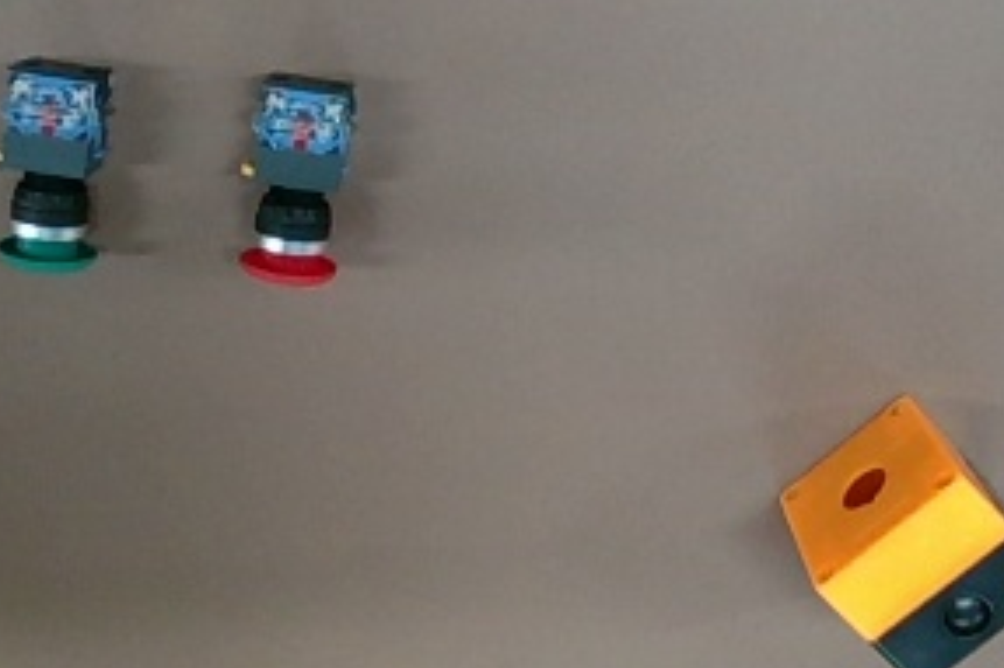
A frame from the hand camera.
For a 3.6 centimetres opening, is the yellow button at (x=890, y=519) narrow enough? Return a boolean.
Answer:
false
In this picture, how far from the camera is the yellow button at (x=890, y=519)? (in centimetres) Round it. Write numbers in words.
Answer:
fifty-two centimetres
